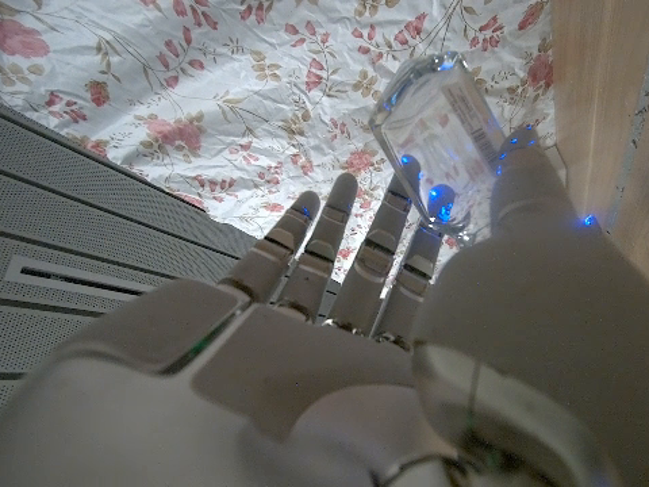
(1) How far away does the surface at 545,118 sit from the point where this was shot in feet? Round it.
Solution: Approximately 2 ft
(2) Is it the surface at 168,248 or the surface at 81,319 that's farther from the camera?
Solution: The surface at 168,248
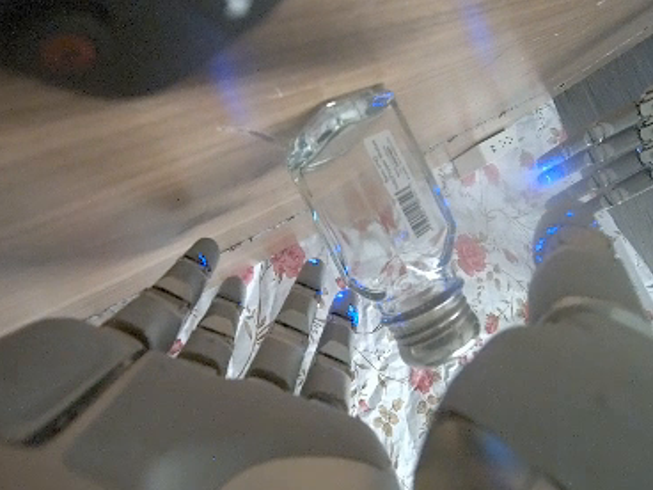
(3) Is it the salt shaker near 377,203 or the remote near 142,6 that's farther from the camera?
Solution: The salt shaker
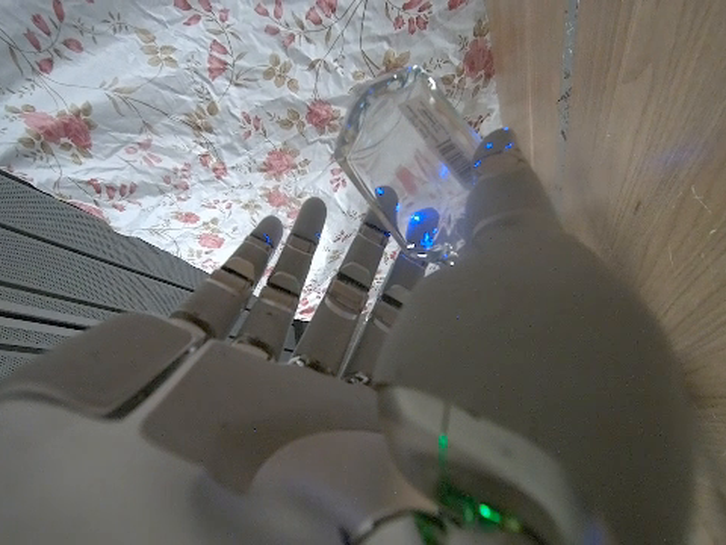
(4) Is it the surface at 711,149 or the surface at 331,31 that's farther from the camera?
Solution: The surface at 331,31
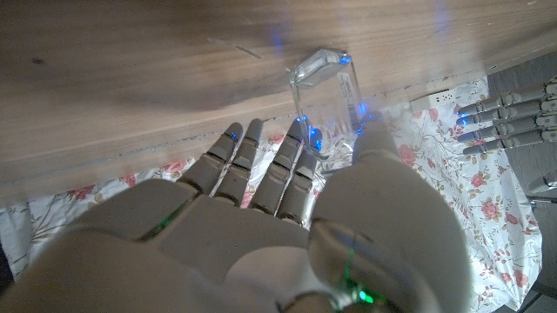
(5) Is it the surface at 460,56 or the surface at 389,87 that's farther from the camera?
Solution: The surface at 389,87
